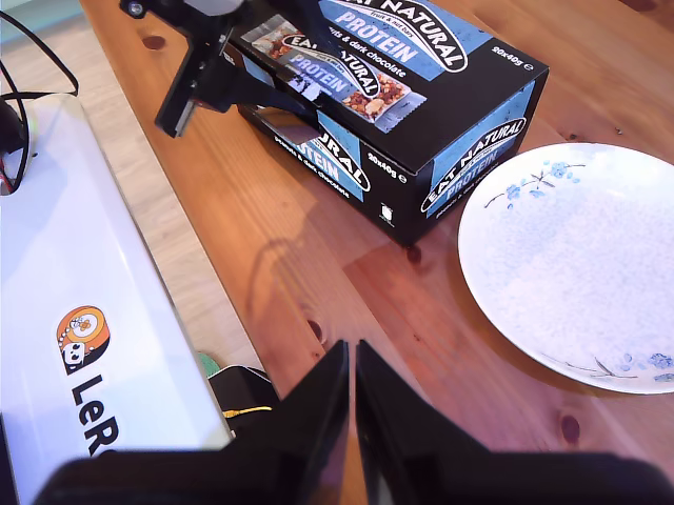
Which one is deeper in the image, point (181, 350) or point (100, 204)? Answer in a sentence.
Of point (100, 204) and point (181, 350), the one farther from the camera is point (100, 204).
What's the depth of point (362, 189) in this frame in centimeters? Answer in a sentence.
From the lens, point (362, 189) is about 36.4 cm away.
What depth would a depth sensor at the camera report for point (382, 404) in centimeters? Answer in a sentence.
Seen from the camera, point (382, 404) lies at a depth of 9.4 cm.
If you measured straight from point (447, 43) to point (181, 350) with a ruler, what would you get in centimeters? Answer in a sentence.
Point (447, 43) and point (181, 350) sit about 29.6 cm from each other.
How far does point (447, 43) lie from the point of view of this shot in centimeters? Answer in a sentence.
In camera coordinates, point (447, 43) has a depth of 35.9 cm.
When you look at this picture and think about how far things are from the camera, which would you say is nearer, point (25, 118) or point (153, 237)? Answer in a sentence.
Between point (25, 118) and point (153, 237), the one more in the foreground is point (25, 118).
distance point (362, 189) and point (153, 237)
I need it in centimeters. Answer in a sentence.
The Euclidean distance from point (362, 189) to point (153, 237) measures 105.1 cm.
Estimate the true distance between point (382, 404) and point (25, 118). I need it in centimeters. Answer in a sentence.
The distance separating point (382, 404) and point (25, 118) is roughly 48.0 cm.
